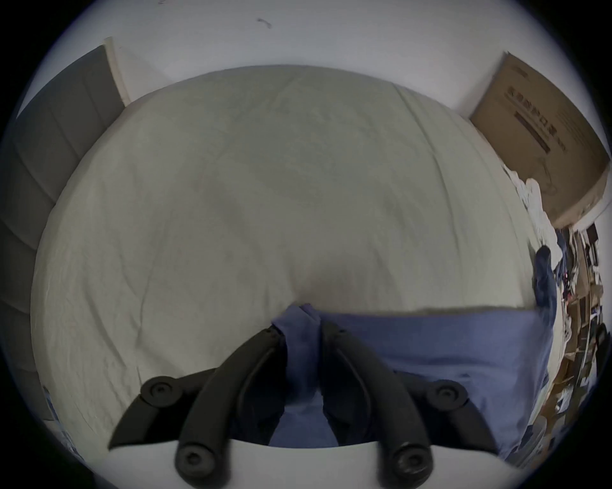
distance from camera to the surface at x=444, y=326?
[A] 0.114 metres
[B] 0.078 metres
[A]
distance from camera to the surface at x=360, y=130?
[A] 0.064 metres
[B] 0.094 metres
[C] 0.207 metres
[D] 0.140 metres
[C]
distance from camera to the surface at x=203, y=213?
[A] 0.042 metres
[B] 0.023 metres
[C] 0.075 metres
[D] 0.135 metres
[D]
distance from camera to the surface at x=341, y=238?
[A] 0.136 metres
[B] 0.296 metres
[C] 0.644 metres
[A]
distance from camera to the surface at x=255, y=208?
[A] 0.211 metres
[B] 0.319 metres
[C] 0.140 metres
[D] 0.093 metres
[C]
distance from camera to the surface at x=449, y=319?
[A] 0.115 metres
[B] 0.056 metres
[A]
